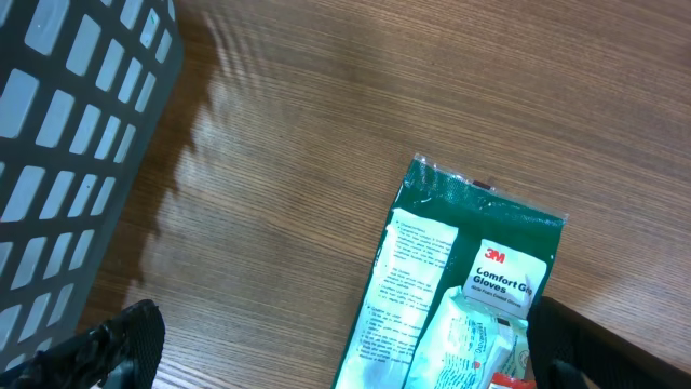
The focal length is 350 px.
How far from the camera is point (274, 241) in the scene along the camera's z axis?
281 mm

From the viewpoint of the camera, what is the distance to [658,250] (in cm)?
29.3

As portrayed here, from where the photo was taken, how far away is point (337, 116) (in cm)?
29.0

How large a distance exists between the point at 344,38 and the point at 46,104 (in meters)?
0.213

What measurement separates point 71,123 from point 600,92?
15.07 inches

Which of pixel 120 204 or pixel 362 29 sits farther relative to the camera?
pixel 362 29

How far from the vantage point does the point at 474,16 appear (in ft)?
0.985

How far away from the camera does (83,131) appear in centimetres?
18.5

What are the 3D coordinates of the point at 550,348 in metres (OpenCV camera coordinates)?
(0.047, 0.035, 0.080)

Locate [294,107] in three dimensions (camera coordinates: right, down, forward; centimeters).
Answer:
(-4.3, -7.2, 28.9)

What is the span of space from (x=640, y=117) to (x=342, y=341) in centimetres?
31.7

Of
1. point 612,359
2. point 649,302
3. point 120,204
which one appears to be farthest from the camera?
point 649,302

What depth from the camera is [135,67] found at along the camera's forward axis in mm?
213

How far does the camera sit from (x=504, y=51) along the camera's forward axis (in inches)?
11.77

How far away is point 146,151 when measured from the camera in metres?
0.281

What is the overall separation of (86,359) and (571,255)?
32.6 centimetres

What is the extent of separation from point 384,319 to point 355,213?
3.32 inches

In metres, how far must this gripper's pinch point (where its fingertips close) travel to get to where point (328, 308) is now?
0.193

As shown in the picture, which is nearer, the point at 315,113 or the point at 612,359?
the point at 612,359

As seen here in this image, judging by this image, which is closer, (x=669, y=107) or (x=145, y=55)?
(x=145, y=55)

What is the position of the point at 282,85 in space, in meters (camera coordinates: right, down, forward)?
(-0.053, -0.090, 0.290)

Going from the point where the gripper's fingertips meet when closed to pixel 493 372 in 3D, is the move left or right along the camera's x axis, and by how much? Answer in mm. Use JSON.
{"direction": "right", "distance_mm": 97}

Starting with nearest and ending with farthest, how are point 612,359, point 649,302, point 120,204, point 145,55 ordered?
point 612,359 → point 145,55 → point 120,204 → point 649,302

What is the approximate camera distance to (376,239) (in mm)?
284

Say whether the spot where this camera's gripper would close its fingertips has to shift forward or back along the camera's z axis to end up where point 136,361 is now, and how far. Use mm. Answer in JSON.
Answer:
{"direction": "back", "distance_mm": 17}

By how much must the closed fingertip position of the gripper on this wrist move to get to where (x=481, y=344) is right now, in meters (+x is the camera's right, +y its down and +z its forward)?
(0.090, 0.065, 0.135)

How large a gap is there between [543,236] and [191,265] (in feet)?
0.929
